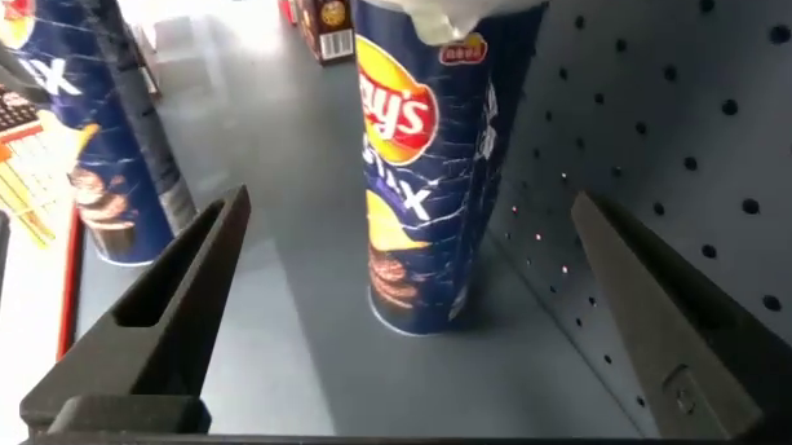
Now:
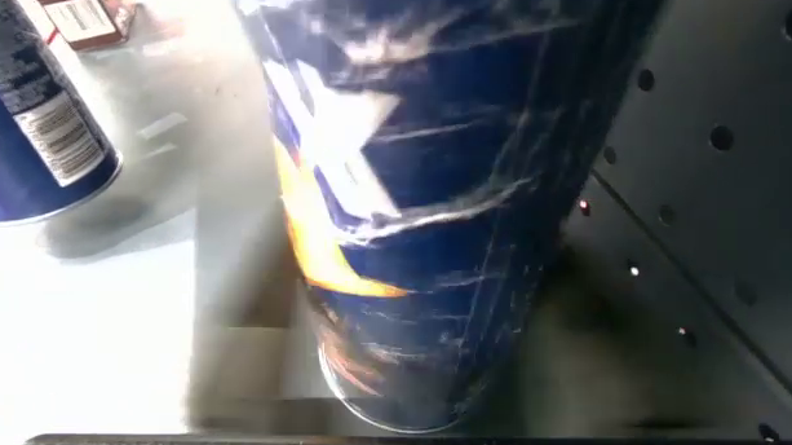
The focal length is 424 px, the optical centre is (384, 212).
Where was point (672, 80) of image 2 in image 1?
[550, 153]
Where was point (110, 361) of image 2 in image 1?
[242, 323]
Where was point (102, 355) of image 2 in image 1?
[235, 320]
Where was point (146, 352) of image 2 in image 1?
[265, 316]
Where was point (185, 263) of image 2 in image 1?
[271, 261]
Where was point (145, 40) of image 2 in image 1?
[178, 97]
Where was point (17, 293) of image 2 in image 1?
hidden
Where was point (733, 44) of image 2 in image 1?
[568, 143]
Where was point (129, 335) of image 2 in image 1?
[249, 307]
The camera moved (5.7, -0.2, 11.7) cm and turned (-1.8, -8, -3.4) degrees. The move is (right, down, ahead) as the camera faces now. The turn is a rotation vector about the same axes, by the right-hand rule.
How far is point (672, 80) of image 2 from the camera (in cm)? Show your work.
Match in image 1: (550, 153)
Lens distortion: small
With the camera's turn undone = (550, 153) rotated by (1.8, 8, 3.4) degrees = (628, 147)
Parallax in y = 147 - 80 = 67 px
Pixels from centre = 147 - 212 = -65 px
Depth = (focal length × move down - pixels from centre × move ahead) / parallax = (424 × (-0.2) - (-65) × 11.7) / 67 = (-84.8 - (-760.5)) / 67 = 675.7 / 67 = 10.1 cm
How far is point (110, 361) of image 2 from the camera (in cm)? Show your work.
Match in image 1: (242, 323)
Lens distortion: small
With the camera's turn undone = (242, 323) rotated by (1.8, 8, 3.4) degrees = (300, 299)
Parallax in x = 300 - 110 = 190 px
Pixels from centre = 300 - 384 = -84 px
Depth = (focal length × move right - pixels from centre × move ahead) / parallax = (424 × 5.7 - (-84) × 11.7) / 190 = (2416.8 - (-982.8)) / 190 = 3399.6 / 190 = 17.9 cm
